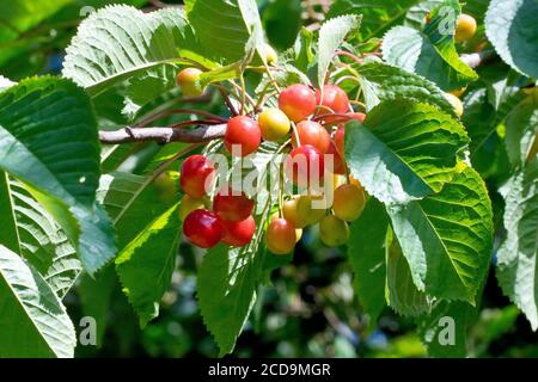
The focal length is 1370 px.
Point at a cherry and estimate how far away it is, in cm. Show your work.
Position in the image: (196, 176)
Opposite edges: (193, 197), (201, 155)
Apparent size = √((201 - 193)² + (197 - 155)²) = 43 px
Real size ≈ 2.0 cm
Depth = focal length · real size / apparent size = 1370 · 2.0 / 43 = 63.7 cm
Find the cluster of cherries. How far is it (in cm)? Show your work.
Position in the image: (307, 151)
Opposite edges: (188, 239), (362, 115)
Apparent size = √((362 - 188)² + (239 - 115)²) = 214 px
Real size ≈ 9.9 cm
Depth = focal length · real size / apparent size = 1370 · 9.9 / 214 = 63.4 cm
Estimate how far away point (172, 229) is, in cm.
68.3
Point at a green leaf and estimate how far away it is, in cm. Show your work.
Position in the image: (447, 238)
Opposite edges: (440, 297), (458, 173)
Apparent size = √((458 - 440)² + (297 - 173)²) = 125 px
Real size ≈ 5.8 cm
Depth = focal length · real size / apparent size = 1370 · 5.8 / 125 = 63.6 cm
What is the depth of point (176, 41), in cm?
67.2
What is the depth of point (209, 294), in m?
0.702
